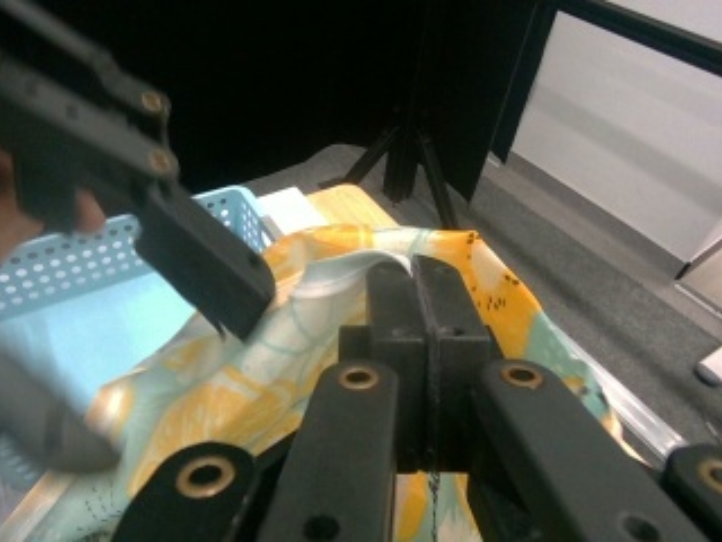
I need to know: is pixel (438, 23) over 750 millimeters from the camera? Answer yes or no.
yes

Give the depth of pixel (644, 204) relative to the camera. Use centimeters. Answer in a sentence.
Pixel (644, 204) is at a depth of 161.0 centimeters.

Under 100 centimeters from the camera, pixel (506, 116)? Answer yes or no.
no

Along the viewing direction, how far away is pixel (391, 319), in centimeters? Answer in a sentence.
Along the camera's viewing axis, pixel (391, 319) is 8.6 centimeters out.

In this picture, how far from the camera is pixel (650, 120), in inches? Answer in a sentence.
From the viewpoint of this photo, pixel (650, 120) is 58.7 inches away.

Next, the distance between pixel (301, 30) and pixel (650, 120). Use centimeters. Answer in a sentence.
The actual distance between pixel (301, 30) and pixel (650, 120) is close to 109.4 centimeters.

